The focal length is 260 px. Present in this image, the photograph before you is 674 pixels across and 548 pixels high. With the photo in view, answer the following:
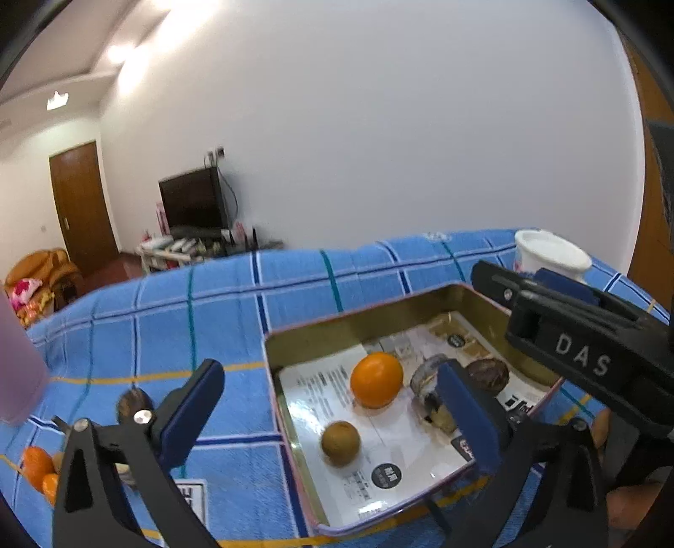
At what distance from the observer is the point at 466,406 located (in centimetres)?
8.0

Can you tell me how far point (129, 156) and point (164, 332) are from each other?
323.4 centimetres

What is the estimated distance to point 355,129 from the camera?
1.055 m

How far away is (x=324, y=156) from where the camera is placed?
3.905ft

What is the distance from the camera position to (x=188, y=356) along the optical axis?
0.226 metres

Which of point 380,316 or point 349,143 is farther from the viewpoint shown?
point 349,143

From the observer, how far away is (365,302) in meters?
0.264

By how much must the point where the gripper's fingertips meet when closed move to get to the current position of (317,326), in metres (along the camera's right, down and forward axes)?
(-0.009, -0.005, 0.076)

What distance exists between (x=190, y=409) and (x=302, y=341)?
13.5 cm

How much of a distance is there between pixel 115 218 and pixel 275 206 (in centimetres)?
335.4

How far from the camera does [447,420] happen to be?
0.469 ft

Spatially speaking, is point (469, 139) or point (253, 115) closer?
point (469, 139)

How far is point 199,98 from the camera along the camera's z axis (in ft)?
4.304

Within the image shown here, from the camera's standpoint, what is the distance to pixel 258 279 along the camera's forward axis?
267 millimetres

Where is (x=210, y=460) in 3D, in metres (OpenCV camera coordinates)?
(-0.085, 0.122, 0.139)

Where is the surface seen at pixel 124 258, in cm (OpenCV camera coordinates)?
(-335.5, -49.9, 320.1)

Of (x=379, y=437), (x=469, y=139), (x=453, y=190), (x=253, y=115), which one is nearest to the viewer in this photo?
(x=379, y=437)

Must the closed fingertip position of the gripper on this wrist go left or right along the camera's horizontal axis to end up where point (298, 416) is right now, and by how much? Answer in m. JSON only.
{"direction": "left", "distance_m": 0.023}

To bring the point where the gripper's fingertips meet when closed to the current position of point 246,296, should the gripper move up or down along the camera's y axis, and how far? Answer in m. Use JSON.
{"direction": "up", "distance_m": 0.027}

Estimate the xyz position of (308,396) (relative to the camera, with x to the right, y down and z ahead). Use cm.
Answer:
(-1.6, 8.5, 19.1)

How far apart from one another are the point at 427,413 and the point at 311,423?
86mm

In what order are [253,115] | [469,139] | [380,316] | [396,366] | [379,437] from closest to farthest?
[379,437] < [396,366] < [380,316] < [469,139] < [253,115]

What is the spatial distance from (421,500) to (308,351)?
0.498 feet

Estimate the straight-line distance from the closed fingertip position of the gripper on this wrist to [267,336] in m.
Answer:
0.075

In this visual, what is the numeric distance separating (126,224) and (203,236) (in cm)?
229.4

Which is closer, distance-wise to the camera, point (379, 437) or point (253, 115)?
point (379, 437)

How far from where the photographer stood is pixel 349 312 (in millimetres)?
213
